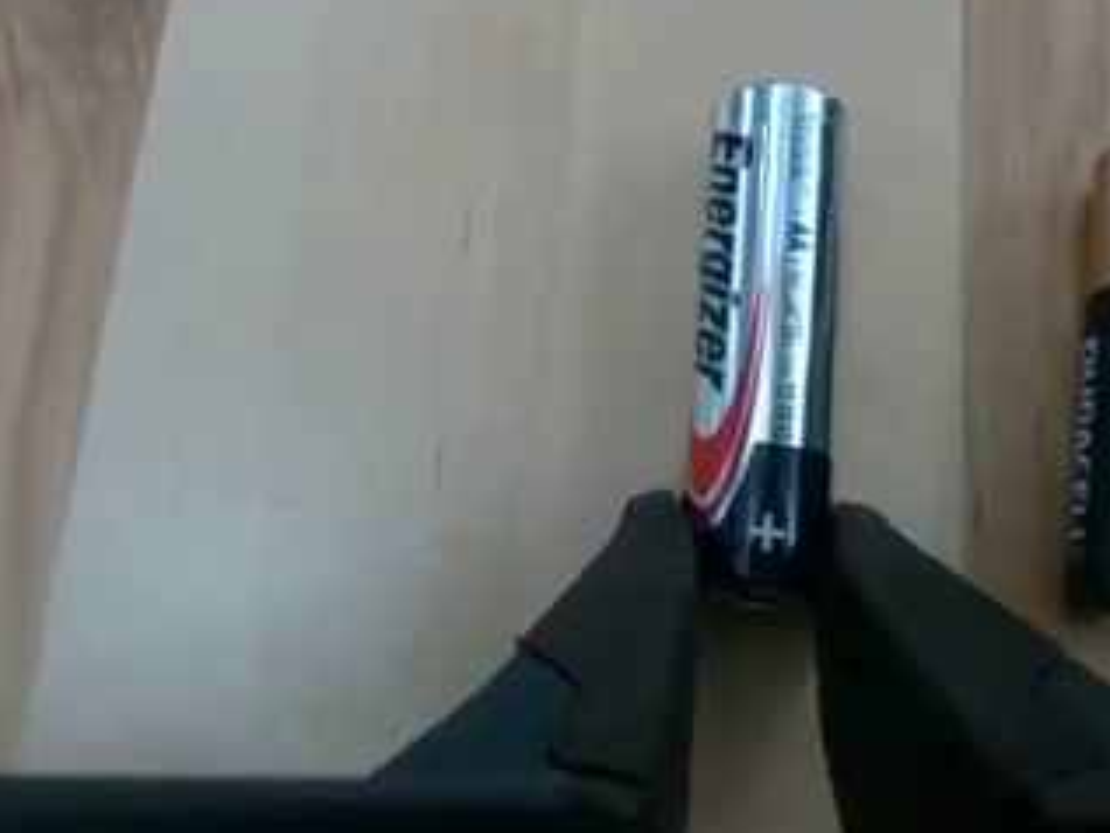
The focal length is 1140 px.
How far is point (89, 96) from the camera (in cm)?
11.3
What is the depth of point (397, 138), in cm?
11.6
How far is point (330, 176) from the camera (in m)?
0.11
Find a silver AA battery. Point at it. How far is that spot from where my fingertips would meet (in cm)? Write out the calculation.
Where the fingertips would meet: at (754, 573), depth: about 11.0 cm
Silver AA battery: at (765, 295), depth: about 10.4 cm
Forward = object depth - fingertip depth = 10.4 - 11.0 = -0.6 cm
Right of the fingertips: about 0.0 cm
Down from the fingertips: about -2.6 cm
Total distance = sqrt(forward^2 + right^2 + down^2) = sqrt((-0.6)^2 + 0.0^2 + (-2.6)^2) = 2.7 cm
